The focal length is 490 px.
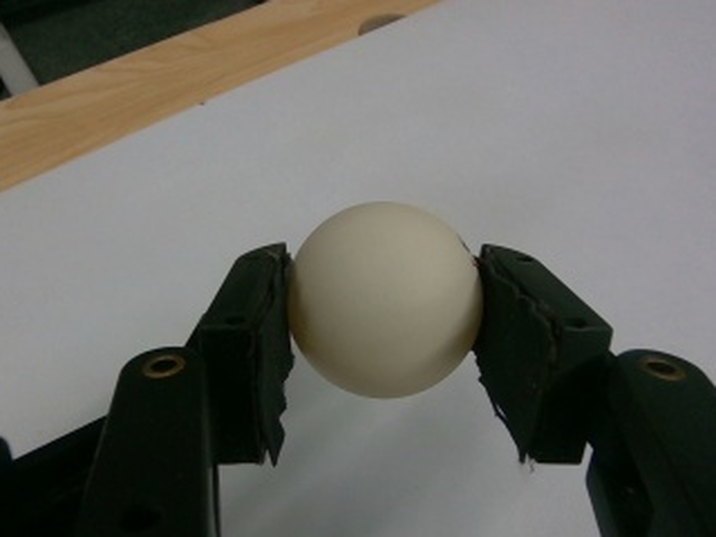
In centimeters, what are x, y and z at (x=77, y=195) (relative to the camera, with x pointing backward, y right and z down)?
(-20.8, -12.4, -3.2)

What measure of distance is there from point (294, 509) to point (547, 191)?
174 mm

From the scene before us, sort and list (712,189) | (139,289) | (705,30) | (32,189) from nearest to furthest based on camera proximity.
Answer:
(139,289) < (32,189) < (712,189) < (705,30)

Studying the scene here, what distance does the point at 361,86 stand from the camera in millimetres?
262

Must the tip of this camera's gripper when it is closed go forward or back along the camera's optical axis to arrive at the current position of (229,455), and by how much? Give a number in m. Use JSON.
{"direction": "back", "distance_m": 0.033}

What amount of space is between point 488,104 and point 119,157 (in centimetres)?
18.9

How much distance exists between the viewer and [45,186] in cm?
21.0

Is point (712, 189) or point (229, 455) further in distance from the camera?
point (712, 189)

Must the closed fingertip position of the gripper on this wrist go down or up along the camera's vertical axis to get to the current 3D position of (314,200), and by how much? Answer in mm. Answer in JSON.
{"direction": "up", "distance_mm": 37}

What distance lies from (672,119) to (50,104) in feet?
1.14

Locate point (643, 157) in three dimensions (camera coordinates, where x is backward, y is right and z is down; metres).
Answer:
(-0.246, 0.142, -0.055)

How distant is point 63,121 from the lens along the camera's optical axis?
0.867 feet

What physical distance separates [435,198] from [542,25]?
0.554ft

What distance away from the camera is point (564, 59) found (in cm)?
28.9

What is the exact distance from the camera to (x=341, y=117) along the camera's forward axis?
0.812 feet

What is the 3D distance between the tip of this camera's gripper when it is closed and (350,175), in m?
0.12

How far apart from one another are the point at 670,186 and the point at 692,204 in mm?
13

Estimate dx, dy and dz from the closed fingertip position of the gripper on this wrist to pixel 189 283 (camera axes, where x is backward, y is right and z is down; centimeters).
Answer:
(-7.4, -7.2, -0.1)

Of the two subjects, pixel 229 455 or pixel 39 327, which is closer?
pixel 229 455

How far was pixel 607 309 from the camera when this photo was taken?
0.639 feet

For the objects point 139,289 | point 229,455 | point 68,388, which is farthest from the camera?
point 139,289

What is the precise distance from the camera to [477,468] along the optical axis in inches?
6.20

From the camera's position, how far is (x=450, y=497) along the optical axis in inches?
5.98

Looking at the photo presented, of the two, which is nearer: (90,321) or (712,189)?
(90,321)

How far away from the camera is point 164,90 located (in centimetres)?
28.4

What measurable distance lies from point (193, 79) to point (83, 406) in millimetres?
210

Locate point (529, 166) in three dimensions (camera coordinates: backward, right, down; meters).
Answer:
(-0.237, 0.082, -0.049)
